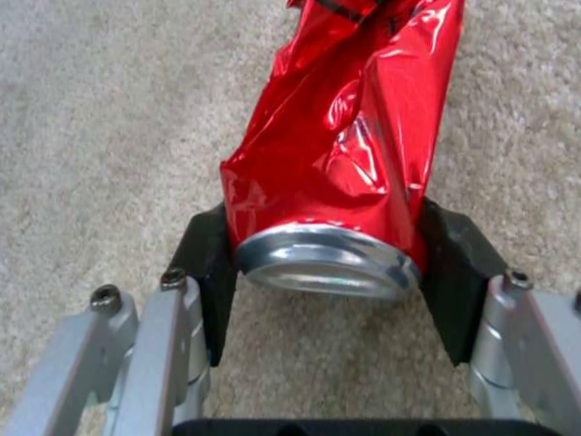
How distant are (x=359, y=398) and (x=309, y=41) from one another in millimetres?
97

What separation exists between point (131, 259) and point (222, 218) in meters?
0.068

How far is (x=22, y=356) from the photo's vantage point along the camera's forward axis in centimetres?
14.8

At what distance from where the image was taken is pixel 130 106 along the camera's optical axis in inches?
7.02

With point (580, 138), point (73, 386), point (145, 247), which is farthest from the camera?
point (145, 247)

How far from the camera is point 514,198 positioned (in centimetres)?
11.7

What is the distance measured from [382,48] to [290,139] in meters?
0.036

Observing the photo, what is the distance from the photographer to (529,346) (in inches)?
2.69

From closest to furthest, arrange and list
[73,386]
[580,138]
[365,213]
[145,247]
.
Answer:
[73,386], [365,213], [580,138], [145,247]

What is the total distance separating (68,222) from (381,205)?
160 millimetres

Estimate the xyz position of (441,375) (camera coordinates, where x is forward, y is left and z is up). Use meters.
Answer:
(0.110, -0.053, -0.042)

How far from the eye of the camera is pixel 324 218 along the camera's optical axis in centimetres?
9.0

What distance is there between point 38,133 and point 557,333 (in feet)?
0.836

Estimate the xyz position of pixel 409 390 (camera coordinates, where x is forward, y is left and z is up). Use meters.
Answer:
(0.111, -0.042, -0.046)

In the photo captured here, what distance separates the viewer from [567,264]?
0.350 feet

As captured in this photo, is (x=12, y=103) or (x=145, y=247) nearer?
(x=145, y=247)

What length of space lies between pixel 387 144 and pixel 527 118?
72 millimetres

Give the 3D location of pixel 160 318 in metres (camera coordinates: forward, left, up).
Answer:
(0.071, 0.029, -0.017)

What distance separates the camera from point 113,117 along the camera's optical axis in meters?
0.179

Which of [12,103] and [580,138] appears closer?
[580,138]

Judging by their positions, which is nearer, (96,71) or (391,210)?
(391,210)

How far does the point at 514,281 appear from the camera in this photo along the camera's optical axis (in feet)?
0.250

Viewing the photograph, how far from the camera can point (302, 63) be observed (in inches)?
4.25
